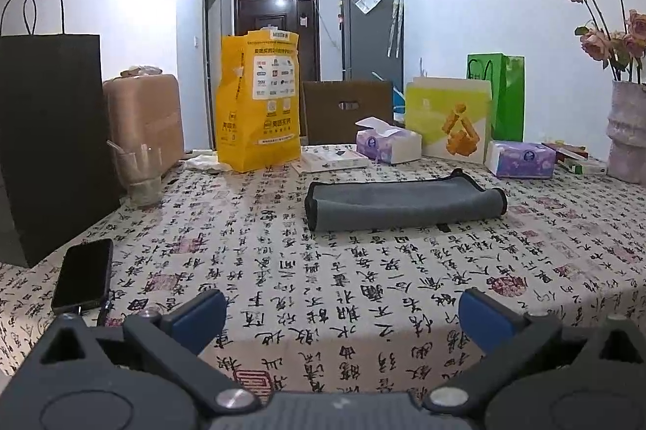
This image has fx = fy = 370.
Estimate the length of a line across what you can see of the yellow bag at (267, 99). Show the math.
Actual span ~ 19.7 cm
Endpoints: (215, 100), (300, 99)
Span in pixels = sqrt((300 - 215)**2 + (100 - 99)**2) = 85 px
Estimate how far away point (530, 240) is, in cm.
44.8
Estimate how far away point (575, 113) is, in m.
1.035
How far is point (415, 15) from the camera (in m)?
2.778
